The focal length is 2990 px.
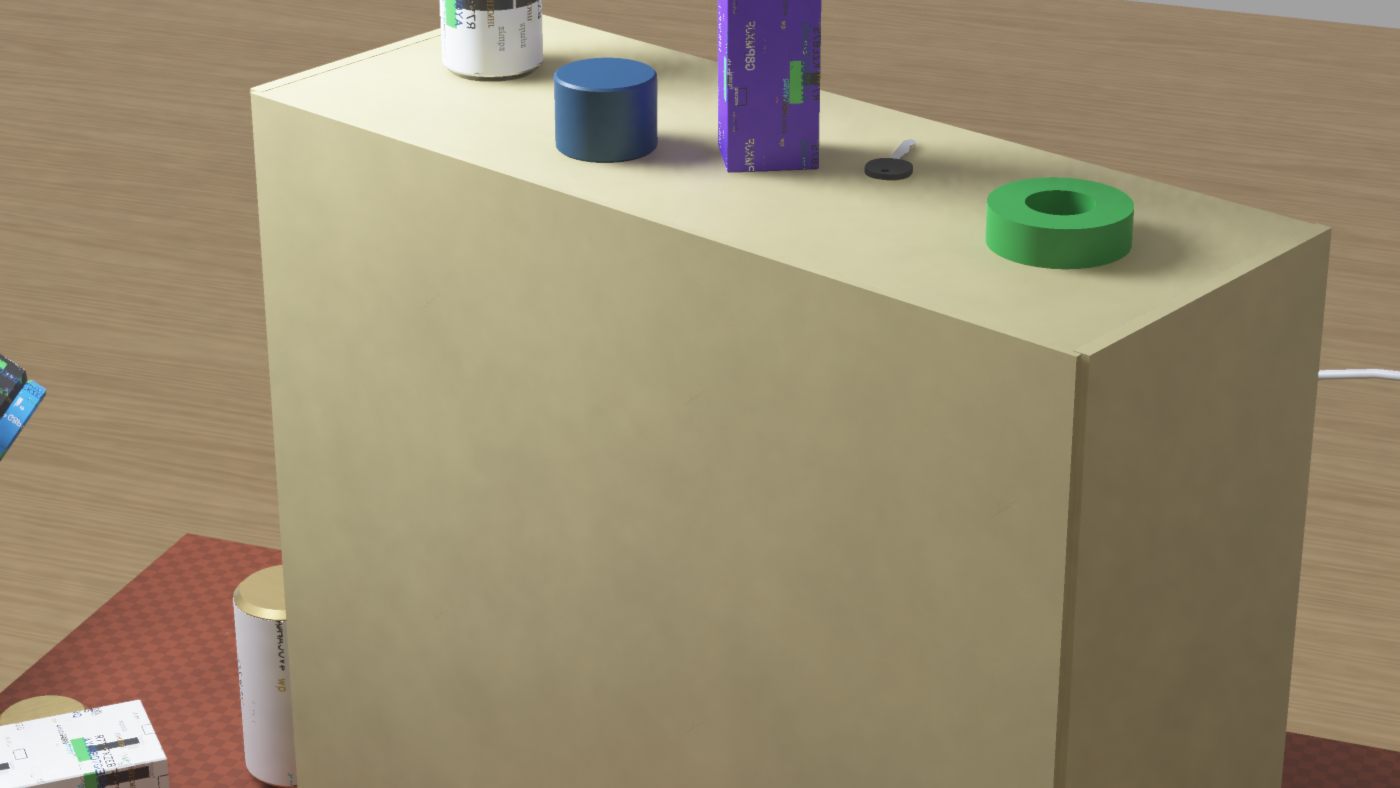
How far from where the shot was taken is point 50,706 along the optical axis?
161.8 cm

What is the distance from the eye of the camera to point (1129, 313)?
4.193 feet

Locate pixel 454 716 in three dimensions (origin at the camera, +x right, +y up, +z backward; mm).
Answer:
(-131, -172, -1600)

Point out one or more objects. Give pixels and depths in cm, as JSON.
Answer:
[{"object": "key", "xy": [892, 164], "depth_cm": 143.8}]

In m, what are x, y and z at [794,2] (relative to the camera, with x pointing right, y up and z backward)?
(0.044, 0.184, -1.405)

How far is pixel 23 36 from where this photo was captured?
5.951 metres

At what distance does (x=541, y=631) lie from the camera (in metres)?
1.528

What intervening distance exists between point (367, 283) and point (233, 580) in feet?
1.818

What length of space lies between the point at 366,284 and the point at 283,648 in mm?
304

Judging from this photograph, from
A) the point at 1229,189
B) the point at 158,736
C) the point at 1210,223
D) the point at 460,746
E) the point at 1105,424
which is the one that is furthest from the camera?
the point at 1229,189

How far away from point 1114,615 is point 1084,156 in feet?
13.292

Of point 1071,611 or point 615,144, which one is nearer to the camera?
point 1071,611

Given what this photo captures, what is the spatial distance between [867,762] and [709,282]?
23.7 cm

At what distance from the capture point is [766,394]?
1.365 m

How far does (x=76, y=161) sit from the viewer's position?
5289 millimetres

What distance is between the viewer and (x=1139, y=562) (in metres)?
1.317

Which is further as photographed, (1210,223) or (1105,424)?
(1210,223)

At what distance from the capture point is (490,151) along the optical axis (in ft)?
4.808
